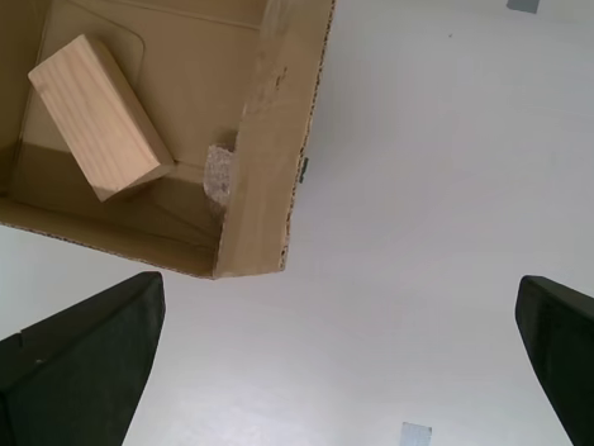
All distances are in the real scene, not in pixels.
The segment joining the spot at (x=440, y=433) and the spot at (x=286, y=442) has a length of 13 centimetres.
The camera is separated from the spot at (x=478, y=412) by 41 centimetres.
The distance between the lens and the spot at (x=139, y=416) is 45 centimetres.
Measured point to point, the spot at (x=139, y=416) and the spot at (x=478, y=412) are 29 centimetres apart.
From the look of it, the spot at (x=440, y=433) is 41 centimetres from the camera.
